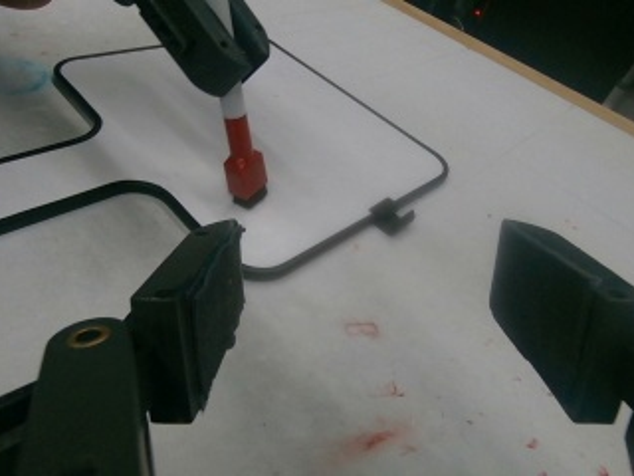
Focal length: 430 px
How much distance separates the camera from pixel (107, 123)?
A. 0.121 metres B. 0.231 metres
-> B
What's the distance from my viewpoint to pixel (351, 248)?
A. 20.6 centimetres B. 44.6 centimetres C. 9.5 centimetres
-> A
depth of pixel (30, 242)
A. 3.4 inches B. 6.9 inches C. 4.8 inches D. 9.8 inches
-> B
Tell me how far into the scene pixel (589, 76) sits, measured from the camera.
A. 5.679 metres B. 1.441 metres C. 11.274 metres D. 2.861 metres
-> B
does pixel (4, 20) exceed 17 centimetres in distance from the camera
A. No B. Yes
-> B
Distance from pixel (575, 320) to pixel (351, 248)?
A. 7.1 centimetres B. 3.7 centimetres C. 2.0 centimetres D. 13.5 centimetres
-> D
